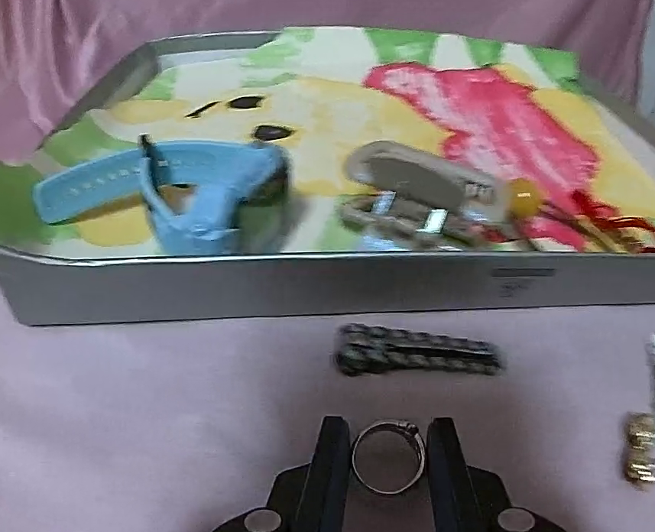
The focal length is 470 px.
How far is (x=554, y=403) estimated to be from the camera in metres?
0.136

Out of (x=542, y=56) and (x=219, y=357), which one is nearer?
(x=219, y=357)

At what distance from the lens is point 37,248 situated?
153mm

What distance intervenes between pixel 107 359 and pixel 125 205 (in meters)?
0.077

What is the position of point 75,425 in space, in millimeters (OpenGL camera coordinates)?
(-78, -46, -123)

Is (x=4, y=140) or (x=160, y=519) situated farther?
(x=4, y=140)

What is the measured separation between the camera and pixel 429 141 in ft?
0.856

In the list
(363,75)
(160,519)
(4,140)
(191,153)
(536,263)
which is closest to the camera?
(160,519)

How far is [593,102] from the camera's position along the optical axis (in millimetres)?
316

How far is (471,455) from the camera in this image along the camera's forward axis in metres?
0.122

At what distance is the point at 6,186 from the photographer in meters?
0.146

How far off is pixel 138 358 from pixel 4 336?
0.199 feet

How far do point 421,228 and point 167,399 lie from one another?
0.327ft

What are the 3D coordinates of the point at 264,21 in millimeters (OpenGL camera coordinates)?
(-135, 478, -829)

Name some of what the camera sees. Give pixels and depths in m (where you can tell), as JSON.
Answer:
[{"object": "beige-grey clasp", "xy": [418, 179], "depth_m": 0.157}, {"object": "tray", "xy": [380, 297], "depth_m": 0.151}, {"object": "cloth", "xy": [128, 431], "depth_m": 0.123}, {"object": "ring", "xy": [389, 455]}, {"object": "dark strip", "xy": [418, 358], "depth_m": 0.144}, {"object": "light blue watch", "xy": [200, 198], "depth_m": 0.138}]

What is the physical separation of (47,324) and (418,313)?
0.134 meters

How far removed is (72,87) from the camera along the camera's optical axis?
2.143 ft

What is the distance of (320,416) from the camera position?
0.131m
